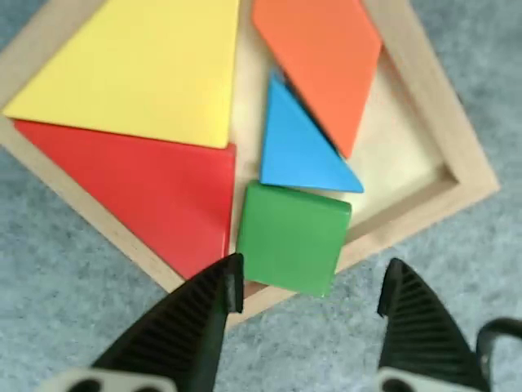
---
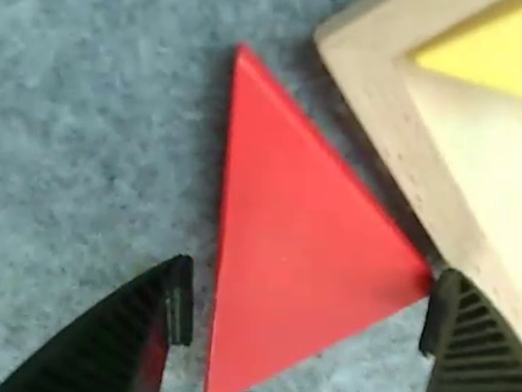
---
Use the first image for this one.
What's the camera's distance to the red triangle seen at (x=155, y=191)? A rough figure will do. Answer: The camera sees the red triangle seen at (x=155, y=191) at a depth of 123 millimetres.
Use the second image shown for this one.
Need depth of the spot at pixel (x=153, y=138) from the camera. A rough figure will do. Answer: The distance between the lens and the spot at pixel (x=153, y=138) is 108 millimetres.
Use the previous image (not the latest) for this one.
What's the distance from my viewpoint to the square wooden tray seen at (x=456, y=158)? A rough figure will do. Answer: The photo places the square wooden tray seen at (x=456, y=158) at a depth of 115 millimetres.
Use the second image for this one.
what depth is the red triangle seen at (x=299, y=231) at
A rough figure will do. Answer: The red triangle seen at (x=299, y=231) is at a depth of 107 millimetres.
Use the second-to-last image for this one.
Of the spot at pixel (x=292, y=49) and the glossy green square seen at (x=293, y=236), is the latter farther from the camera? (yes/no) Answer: yes
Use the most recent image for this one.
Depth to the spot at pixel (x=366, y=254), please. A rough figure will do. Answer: The distance from the camera to the spot at pixel (x=366, y=254) is 111 millimetres.
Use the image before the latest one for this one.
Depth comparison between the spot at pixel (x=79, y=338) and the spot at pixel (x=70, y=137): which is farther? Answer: Between the spot at pixel (x=79, y=338) and the spot at pixel (x=70, y=137), the greater distance from the camera belongs to the spot at pixel (x=79, y=338).
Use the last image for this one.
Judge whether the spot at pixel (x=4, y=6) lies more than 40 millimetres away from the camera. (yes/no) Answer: yes
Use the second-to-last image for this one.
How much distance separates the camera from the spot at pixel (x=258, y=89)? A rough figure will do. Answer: The camera sees the spot at pixel (x=258, y=89) at a depth of 113 millimetres.
